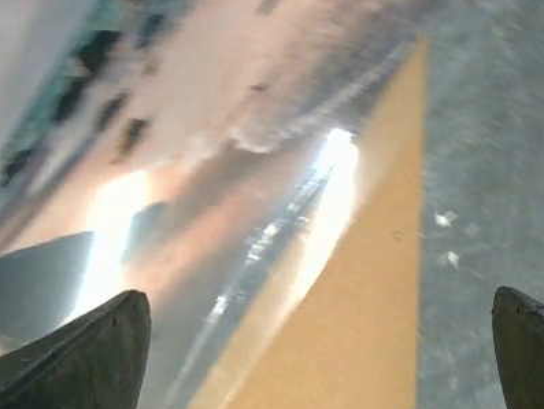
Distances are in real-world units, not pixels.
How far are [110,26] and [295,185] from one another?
0.090 metres

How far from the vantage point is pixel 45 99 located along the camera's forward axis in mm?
187

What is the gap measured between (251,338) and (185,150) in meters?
0.086

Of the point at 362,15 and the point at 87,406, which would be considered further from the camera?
the point at 362,15

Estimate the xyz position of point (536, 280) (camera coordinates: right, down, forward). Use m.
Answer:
(0.160, 0.046, 0.342)

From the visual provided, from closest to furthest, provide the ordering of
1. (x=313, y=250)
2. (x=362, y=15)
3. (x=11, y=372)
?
(x=11, y=372) < (x=362, y=15) < (x=313, y=250)

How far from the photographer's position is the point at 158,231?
0.709ft

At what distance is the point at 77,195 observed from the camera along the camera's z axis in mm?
200

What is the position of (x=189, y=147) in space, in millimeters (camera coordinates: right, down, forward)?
(-28, -20, 212)

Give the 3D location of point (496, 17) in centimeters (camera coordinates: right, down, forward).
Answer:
(10.3, -8.6, 26.6)

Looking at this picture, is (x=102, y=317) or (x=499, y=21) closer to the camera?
(x=102, y=317)

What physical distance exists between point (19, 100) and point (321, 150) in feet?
0.358

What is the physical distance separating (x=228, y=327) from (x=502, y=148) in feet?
0.538

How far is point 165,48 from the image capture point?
0.198 meters

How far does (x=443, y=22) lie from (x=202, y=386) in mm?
184

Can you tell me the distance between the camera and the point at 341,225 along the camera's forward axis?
0.254m

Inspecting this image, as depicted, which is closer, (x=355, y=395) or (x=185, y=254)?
(x=185, y=254)

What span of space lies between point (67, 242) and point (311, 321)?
0.111 m

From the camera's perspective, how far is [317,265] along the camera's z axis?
0.254 metres

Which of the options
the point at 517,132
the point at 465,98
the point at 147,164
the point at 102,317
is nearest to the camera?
the point at 102,317

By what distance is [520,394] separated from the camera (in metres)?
0.120

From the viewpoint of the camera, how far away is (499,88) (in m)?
0.280

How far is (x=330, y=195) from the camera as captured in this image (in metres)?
0.247
